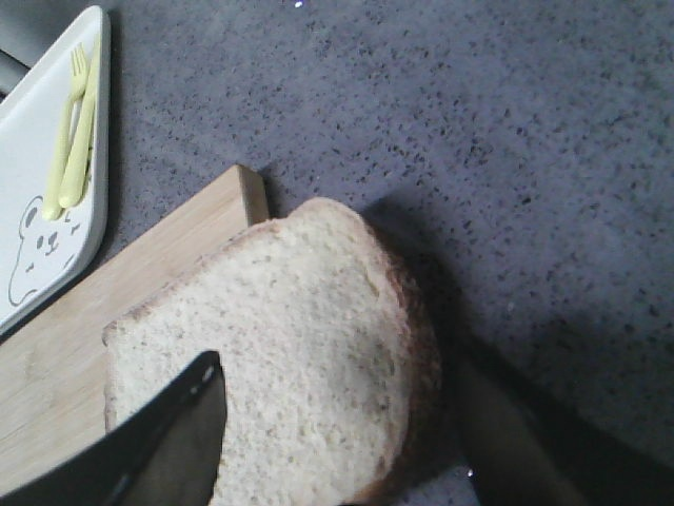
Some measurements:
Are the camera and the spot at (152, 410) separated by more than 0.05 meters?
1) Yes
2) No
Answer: 1
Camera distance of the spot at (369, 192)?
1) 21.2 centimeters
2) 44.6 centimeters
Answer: 1
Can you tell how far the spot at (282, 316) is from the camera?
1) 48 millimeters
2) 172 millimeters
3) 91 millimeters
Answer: 2
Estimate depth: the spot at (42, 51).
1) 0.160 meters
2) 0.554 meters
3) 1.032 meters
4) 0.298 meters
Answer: 2
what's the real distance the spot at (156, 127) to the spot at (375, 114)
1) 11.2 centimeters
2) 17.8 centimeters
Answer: 2
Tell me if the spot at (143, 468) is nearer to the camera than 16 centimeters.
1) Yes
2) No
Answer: 1
